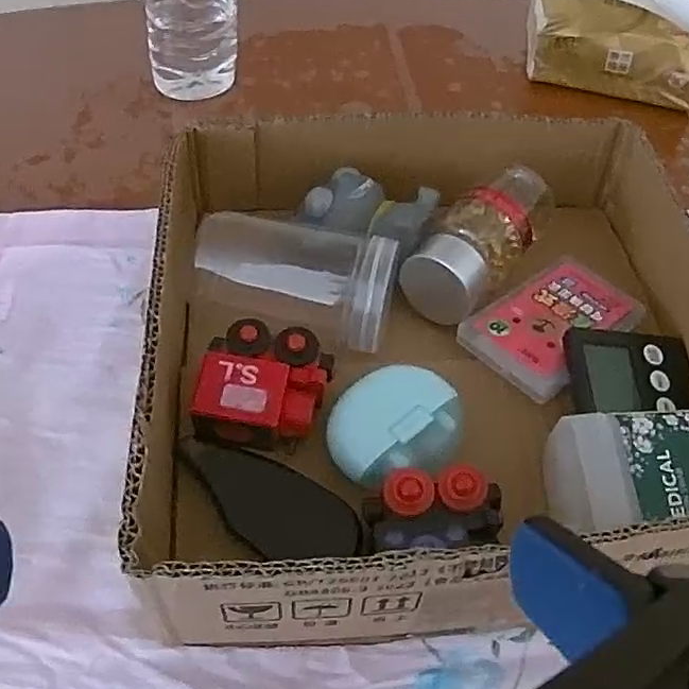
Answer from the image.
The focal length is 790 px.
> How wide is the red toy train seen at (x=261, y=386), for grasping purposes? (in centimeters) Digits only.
5.1
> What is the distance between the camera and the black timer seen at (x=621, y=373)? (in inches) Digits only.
12.9
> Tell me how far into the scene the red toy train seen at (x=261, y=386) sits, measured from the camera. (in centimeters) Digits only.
31.7
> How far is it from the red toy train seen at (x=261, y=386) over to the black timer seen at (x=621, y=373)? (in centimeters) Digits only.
16.1
